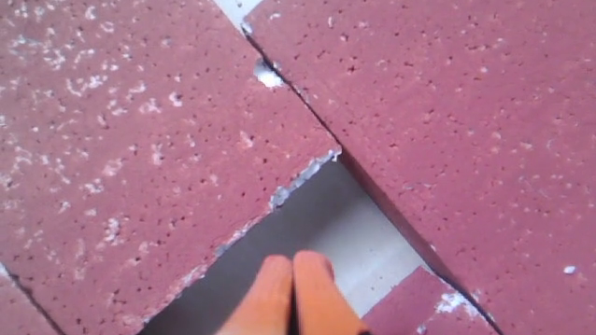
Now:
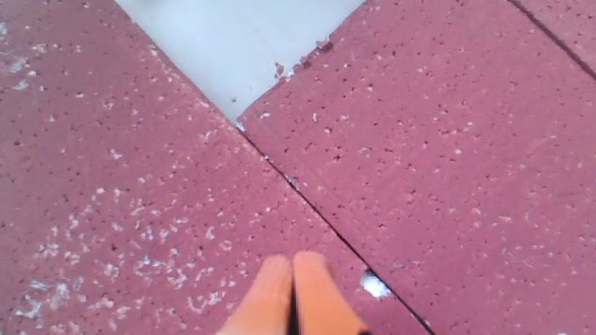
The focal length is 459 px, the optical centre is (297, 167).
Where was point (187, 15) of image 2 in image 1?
out of view
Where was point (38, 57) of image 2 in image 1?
out of view
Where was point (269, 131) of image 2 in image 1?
[278, 34]
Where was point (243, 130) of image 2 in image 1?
[249, 31]
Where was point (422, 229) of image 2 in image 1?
[437, 151]
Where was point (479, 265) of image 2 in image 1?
[493, 192]
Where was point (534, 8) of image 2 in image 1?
out of view
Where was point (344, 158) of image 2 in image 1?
[359, 70]
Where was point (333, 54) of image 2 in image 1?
out of view
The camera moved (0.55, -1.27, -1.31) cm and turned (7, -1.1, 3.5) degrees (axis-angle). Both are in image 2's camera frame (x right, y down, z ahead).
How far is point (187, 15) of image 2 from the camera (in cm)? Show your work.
Same point in image 1: out of view, so can't triangulate
Estimated depth ~ 24.4 cm
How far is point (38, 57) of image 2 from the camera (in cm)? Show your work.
Same point in image 1: out of view, so can't triangulate
Estimated depth ~ 19.5 cm
